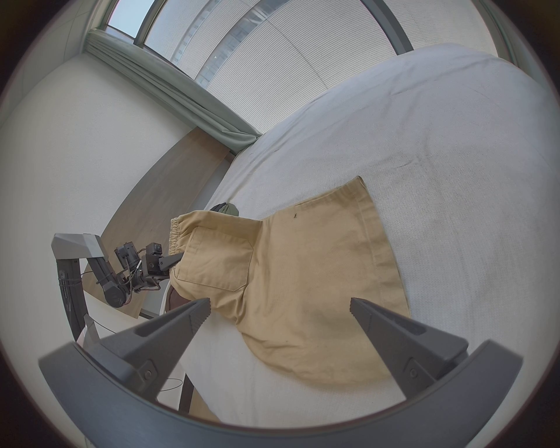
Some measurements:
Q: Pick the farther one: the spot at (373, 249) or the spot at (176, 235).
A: spot at (176, 235)
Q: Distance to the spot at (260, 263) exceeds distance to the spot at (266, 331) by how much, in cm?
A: 9.5
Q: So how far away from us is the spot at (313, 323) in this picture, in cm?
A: 16.4
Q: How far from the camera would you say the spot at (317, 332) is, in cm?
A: 15.4
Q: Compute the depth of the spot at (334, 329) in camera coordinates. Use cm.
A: 14.4
